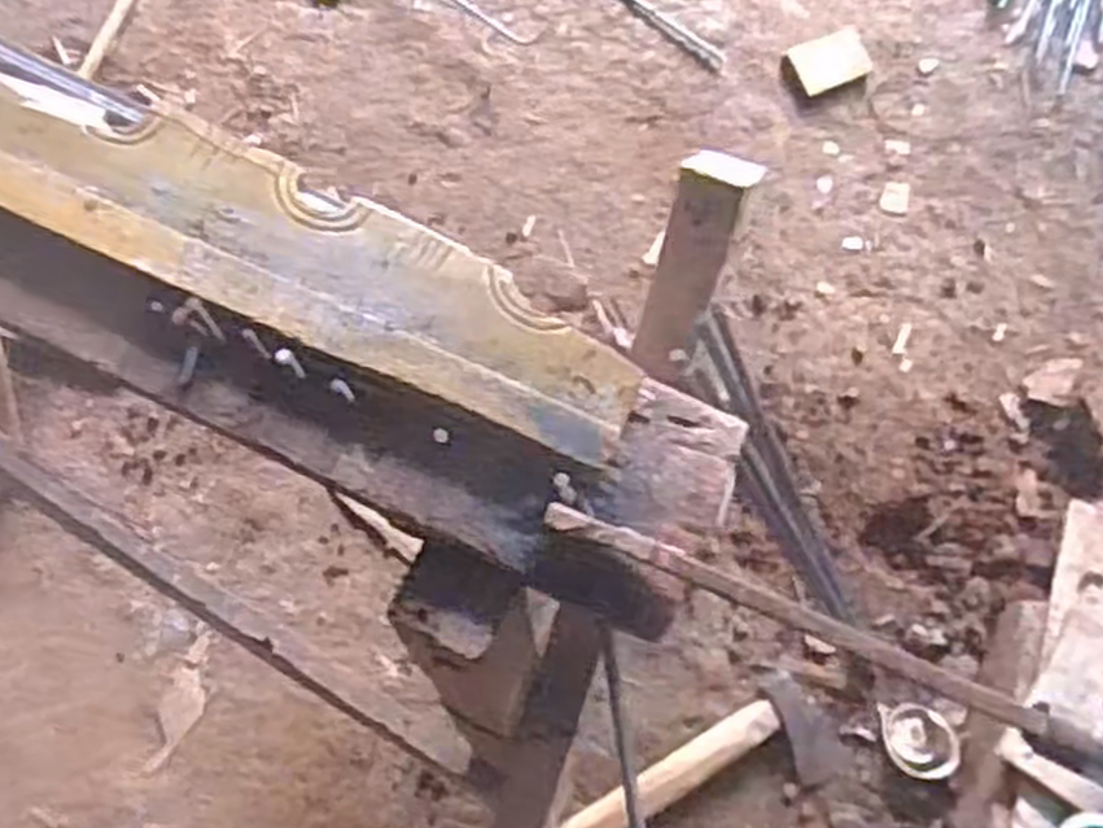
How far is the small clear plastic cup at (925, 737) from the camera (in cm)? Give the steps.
Opposite edges: (881, 742), (961, 742)
Real size ≈ 8.8 cm
Size in pixels = 961 − 881 = 80 px
Focal length ≈ 1070 px
Depth = focal length × real size / size in pixels = 1070 × 8.8 / 80 = 117.7 cm
